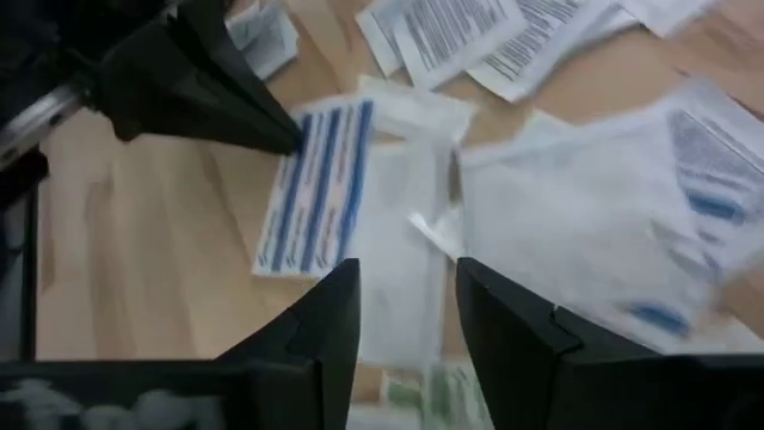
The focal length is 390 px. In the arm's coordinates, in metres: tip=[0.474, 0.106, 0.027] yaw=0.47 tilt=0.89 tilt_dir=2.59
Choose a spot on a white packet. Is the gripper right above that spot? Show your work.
White packet: pixel (400, 258)
Spot straight below the gripper: (459, 296)
Error right in the picture ≈ -0.021 m
Error up in the picture ≈ 0.016 m
Picture right, in the arm's axes = (cos(yaw), sin(yaw)) = (cos(0.47), sin(0.47)) = (0.892, 0.453)
Picture up, in the arm's axes = (-sin(yaw), cos(yaw)) = (-0.453, 0.892)
Move = error right · picture right + error up · picture up = -0.021 · (0.892, 0.453) + 0.016 · (-0.453, 0.892) = (-0.026, 0.005) m
New position = tip + move = (0.474, 0.106) + (-0.026, 0.005) = (0.448, 0.111) m
Distance to move = √((-0.026)² + 0.005²) = 0.026 m
Lined up (within 0.02 m)? 0.026 ≥ 0.02, so no
